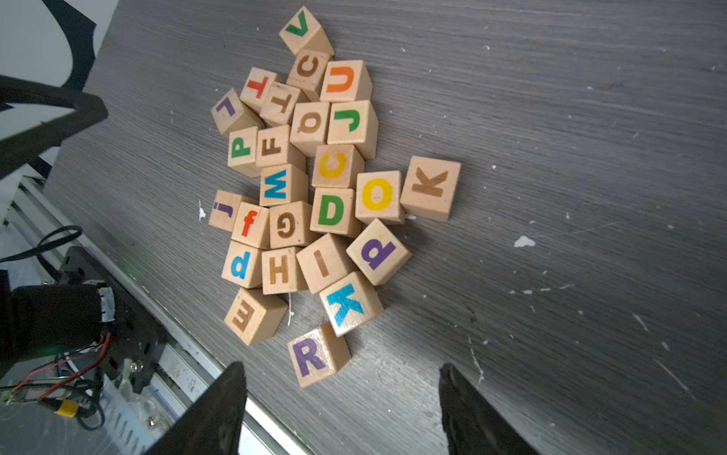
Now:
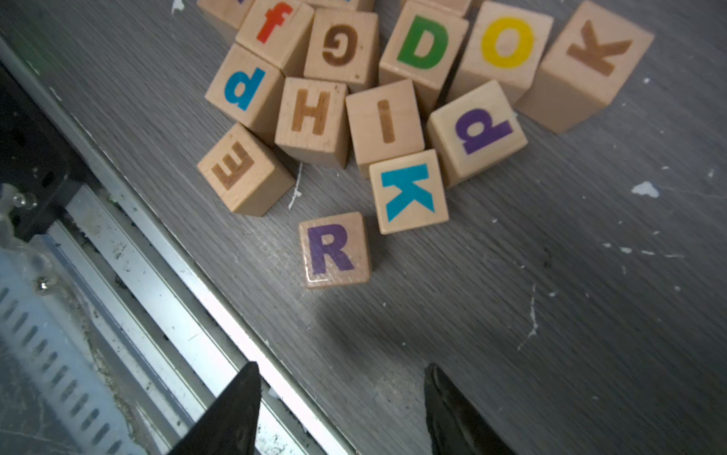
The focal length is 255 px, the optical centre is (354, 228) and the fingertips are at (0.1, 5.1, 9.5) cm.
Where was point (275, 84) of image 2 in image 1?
[257, 258]
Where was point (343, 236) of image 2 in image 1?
[314, 345]
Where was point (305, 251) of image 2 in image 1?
[294, 362]
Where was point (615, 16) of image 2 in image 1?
[433, 159]
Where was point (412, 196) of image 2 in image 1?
[348, 307]
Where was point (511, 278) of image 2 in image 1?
[450, 337]
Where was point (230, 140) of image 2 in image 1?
[239, 300]
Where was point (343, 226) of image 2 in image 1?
[312, 338]
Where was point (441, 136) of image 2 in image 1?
[355, 262]
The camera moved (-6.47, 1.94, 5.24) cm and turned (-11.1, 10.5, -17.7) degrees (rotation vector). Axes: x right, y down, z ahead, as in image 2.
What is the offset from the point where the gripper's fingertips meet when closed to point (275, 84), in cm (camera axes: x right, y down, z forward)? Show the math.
Match in image 1: (257, 258)
Lens distortion: small, but non-square pixels can throw off triangulation
Estimated depth ≈ 11.8 cm
Right of the camera ≈ -3.7 cm
Down from the camera ≈ -6.2 cm
Offset = (right, down, depth) - fingertips = (-3.7, -6.2, 11.8) - (0.1, 5.1, 9.5) = (-3.8, -11.3, 2.3) cm
Between the fingers? no
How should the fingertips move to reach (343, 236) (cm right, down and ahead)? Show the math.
Match in image 1: (314, 345)
Lens distortion: small
Without the rotation = (314, 345) rotated by (11.1, -10.5, 17.7) degrees = (242, 271)
Disparity in x = 242 - 343 = -101 px
Pixels from centre = 242 - 354 = -112 px
Depth = (focal length × move right - pixels from centre × move ahead) / disparity = (255 × (-6.47) - (-112) × 5.24) / (-101) = (-1649.85 - (-586.88)) / (-101) = -1062.97 / (-101) = 10.5 cm
Right of the camera = (x - centre x) × depth / focal length = (343 - 354) × 10.5 / 255 = -0.5 cm
Down from the camera = (y - centre y) × depth / focal length = (236 - 228) × 10.5 / 255 = 0.3 cm
Offset = (right, down, depth) - fingertips = (-0.5, 0.3, 10.5) - (0.1, 5.1, 9.5) = (-0.6, -4.8, 1.0) cm
Between the fingers? no
